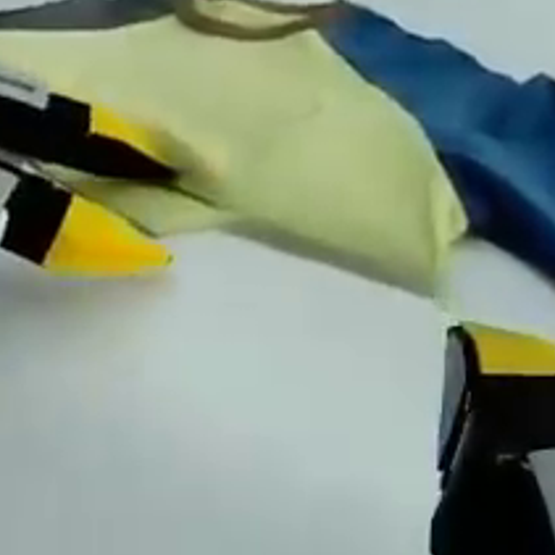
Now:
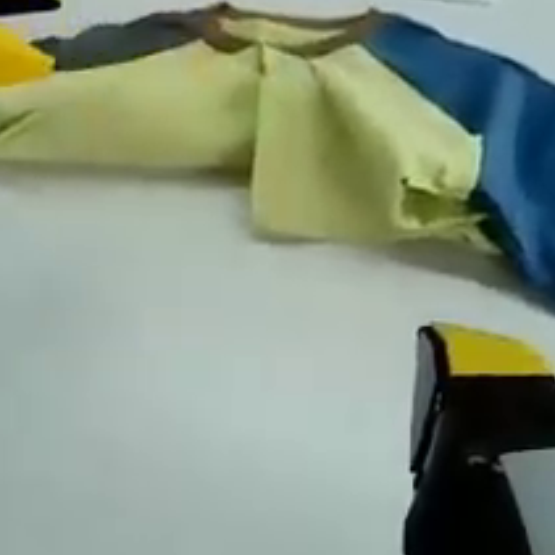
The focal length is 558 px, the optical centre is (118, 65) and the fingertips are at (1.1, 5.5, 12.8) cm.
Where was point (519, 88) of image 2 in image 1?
[470, 80]
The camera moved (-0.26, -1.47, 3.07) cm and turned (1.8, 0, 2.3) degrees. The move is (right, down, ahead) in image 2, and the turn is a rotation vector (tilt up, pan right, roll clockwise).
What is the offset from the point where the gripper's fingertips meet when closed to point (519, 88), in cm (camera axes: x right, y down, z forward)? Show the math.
Match in image 1: (470, 80)
Lens distortion: too large to triangulate
Estimated depth ≈ 24.8 cm
Right of the camera ≈ 21.9 cm
Down from the camera ≈ 1.2 cm
From the fingertips = (right, down, depth) - fingertips = (21.9, 1.2, 24.8) - (1.1, 5.5, 12.8) = (20.8, -4.3, 12.0) cm
Would closing now pinch that exact spot? no
